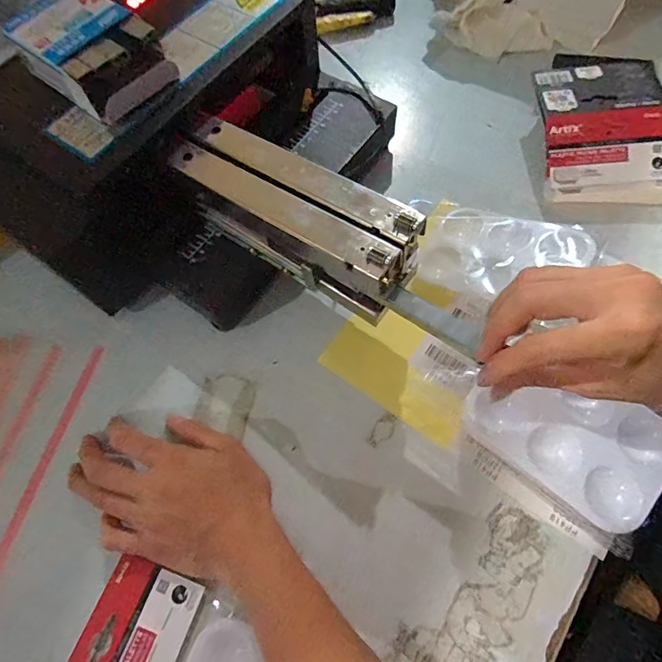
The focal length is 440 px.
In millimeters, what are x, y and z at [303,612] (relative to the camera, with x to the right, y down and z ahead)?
(-15, 150, 236)

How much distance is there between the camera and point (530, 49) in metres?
0.48

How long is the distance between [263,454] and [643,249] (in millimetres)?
374

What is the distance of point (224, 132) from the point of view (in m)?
0.32

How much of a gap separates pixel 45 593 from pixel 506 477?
32.6cm

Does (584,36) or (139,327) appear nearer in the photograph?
(139,327)

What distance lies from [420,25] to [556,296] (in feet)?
1.48

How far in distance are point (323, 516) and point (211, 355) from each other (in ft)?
0.51

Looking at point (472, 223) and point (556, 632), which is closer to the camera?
point (556, 632)

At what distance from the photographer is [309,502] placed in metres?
0.32

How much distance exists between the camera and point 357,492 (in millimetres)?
319

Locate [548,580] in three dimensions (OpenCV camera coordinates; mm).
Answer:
(143, 164, 291)

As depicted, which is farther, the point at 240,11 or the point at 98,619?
the point at 240,11

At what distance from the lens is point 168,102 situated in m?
0.31

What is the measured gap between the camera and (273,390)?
350 millimetres

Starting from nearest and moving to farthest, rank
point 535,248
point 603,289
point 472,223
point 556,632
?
point 603,289, point 556,632, point 535,248, point 472,223

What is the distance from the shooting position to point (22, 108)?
1.049 ft

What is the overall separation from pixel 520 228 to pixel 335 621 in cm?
30.7

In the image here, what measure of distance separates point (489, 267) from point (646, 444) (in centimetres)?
15.9

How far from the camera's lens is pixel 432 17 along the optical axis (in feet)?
1.68

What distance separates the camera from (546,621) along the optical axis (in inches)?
11.15

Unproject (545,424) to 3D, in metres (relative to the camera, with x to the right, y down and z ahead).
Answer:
(0.144, 0.062, 0.296)

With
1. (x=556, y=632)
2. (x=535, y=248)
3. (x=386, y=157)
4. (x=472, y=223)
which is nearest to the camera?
(x=556, y=632)
